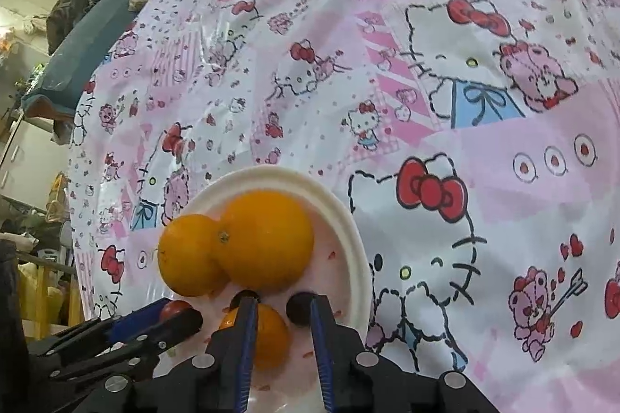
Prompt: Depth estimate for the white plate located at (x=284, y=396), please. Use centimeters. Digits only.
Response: 16.5

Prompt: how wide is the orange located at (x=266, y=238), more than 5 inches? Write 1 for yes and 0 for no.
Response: 0

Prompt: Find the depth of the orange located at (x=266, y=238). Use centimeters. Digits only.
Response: 16.3

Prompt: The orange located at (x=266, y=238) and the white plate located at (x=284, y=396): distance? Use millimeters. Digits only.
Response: 101

